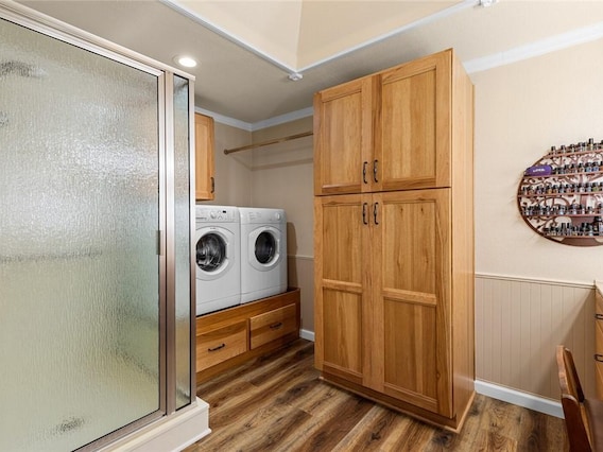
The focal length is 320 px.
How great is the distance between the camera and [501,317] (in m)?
2.18

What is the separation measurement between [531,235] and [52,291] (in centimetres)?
260

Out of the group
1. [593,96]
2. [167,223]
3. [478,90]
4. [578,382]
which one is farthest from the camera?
[478,90]

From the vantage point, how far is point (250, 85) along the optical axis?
2.60 m

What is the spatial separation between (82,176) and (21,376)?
32.0 inches

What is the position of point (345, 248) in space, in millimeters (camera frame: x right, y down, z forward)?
(299, 158, 2211)

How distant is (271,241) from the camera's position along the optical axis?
3.10 metres

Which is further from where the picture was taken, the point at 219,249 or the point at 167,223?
the point at 219,249

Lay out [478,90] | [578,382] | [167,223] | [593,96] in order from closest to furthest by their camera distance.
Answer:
[578,382] → [167,223] → [593,96] → [478,90]

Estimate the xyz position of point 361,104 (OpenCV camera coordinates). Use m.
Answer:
(0.39, -0.80, 2.11)

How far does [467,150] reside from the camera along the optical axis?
6.91 ft

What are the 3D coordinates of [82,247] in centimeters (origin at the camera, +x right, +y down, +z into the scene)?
(-94, 9, 131)

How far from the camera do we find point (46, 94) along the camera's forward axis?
121cm

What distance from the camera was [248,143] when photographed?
146 inches

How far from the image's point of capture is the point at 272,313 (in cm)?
289

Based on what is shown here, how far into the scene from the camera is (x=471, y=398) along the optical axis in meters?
2.19

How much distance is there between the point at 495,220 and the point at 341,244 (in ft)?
3.38

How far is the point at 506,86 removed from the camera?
84.7 inches

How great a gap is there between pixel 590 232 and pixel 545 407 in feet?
3.64

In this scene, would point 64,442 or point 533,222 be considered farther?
point 533,222

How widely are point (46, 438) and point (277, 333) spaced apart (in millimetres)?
1902

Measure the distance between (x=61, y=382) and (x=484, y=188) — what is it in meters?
2.59
